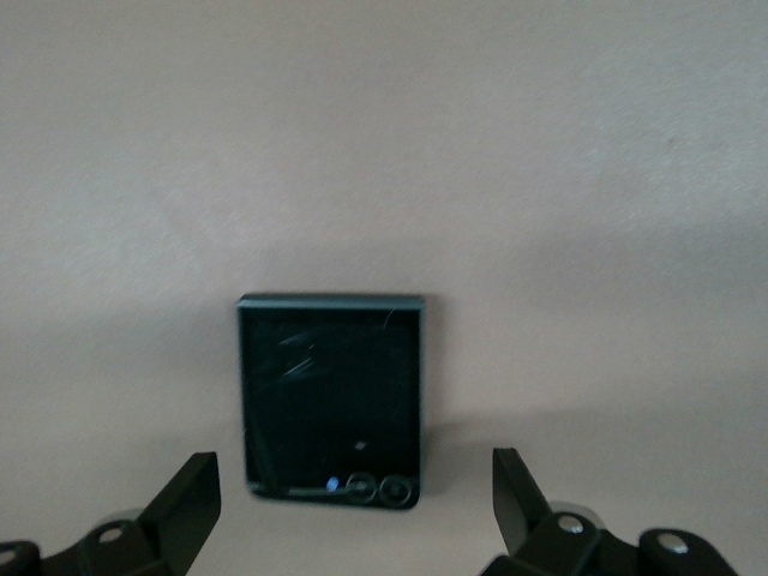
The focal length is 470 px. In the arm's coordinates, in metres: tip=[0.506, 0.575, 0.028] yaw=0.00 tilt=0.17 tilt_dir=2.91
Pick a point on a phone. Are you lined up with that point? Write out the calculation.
Phone: pixel (333, 399)
Where the gripper would land: (363, 445)
Gap right in the image ≈ -0.011 m
Gap up in the image ≈ 0.018 m
Image right, in the arm's axes = (cos(yaw), sin(yaw)) = (cos(0.00), sin(0.00)) = (1.000, 0.000)
Image up, in the arm's axes = (-sin(yaw), cos(yaw)) = (0.000, 1.000)
Move = gap right × image right + gap up × image up = -0.011 × (1.000, 0.000) + 0.018 × (0.000, 1.000) = (-0.011, 0.018) m
New position = tip + move = (0.506, 0.575) + (-0.011, 0.018) = (0.495, 0.593) m
Length of the move = √((-0.011)² + 0.018²) = 0.021 m
Lined up (within 0.02 m)? 0.021 ≥ 0.02, so no
